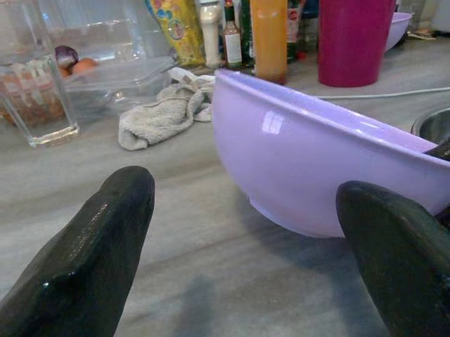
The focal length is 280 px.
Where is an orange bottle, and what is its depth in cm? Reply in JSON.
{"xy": [269, 13], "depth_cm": 38.7}
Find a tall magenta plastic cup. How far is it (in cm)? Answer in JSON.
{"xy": [342, 17], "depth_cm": 36.3}
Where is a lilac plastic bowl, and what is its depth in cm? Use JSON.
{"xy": [290, 145], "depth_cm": 10.7}
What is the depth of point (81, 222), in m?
0.064
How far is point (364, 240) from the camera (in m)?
0.085
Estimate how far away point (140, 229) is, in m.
0.085
